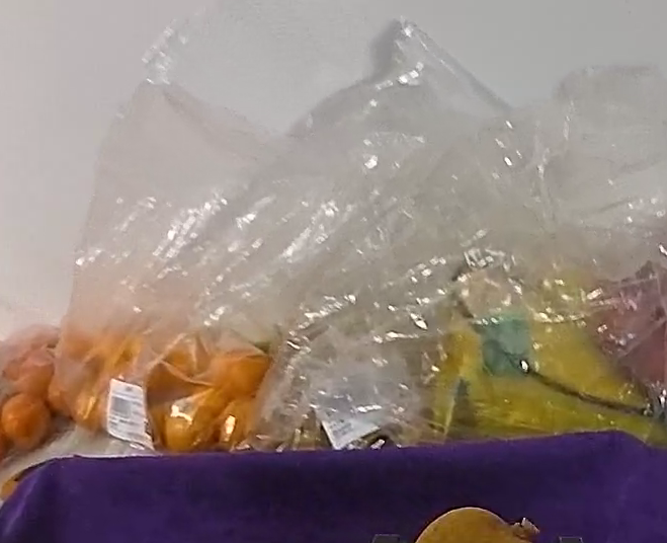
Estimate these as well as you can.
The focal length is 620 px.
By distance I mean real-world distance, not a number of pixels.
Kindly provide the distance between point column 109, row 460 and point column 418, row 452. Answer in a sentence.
The estimated distance from point column 418, row 452 to point column 109, row 460 is 0.177 m.
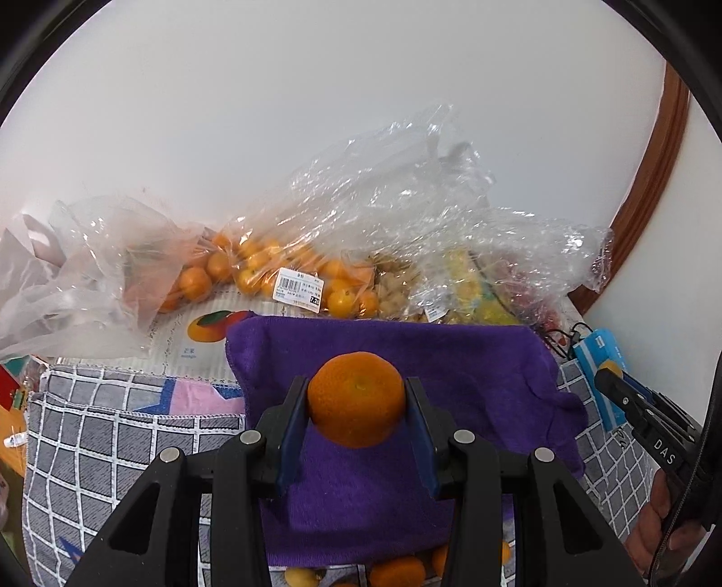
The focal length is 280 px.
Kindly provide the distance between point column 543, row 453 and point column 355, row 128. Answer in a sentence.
The estimated distance from point column 355, row 128 to point column 543, row 453 is 0.320 m.
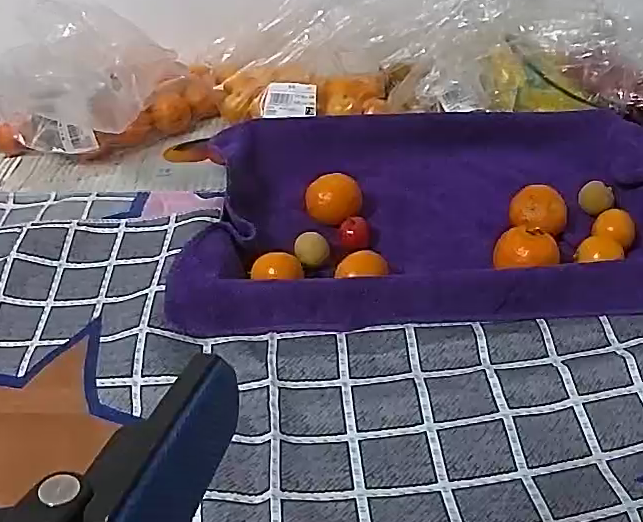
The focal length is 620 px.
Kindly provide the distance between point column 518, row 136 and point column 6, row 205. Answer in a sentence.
The estimated distance from point column 6, row 205 to point column 518, row 136 is 0.461 m.
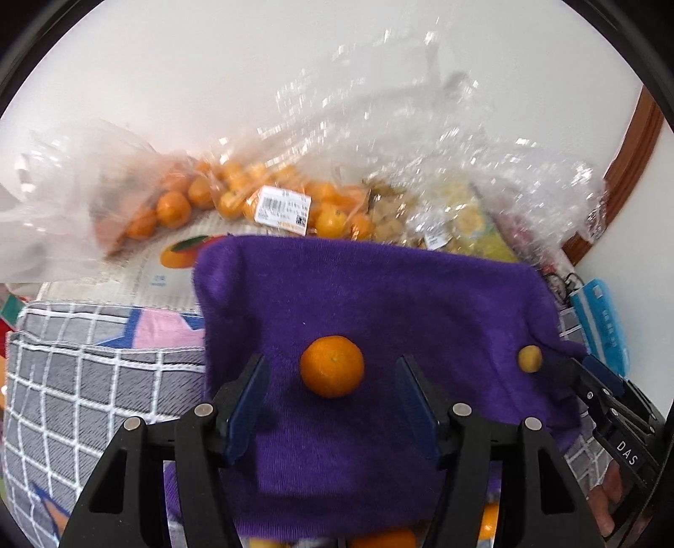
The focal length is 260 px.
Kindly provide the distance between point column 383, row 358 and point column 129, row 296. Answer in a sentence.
The estimated distance from point column 129, row 296 to point column 383, row 358 is 0.226 m.
